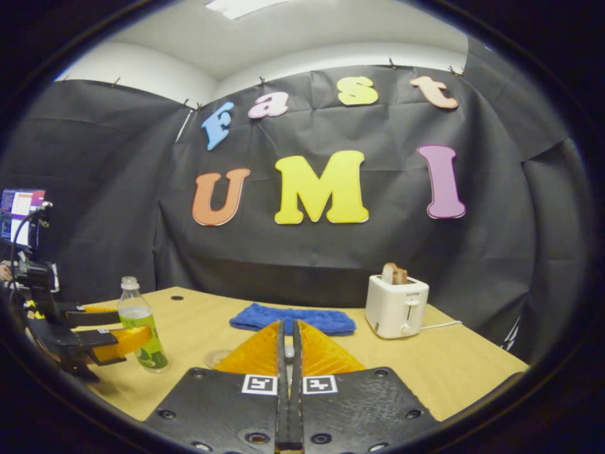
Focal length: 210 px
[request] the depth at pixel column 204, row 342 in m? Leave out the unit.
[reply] 0.371
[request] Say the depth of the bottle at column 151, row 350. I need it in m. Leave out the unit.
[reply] 0.193
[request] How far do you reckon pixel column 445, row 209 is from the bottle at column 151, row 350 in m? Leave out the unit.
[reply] 0.844
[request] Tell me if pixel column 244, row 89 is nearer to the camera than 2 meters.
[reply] Yes
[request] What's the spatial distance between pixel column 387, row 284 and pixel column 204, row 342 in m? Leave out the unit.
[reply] 0.480
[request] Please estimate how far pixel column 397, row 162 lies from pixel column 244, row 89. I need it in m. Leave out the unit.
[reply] 1.164
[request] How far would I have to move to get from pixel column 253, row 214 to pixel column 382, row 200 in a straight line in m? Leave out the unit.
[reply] 0.490
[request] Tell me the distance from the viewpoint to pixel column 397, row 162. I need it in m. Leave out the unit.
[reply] 0.651
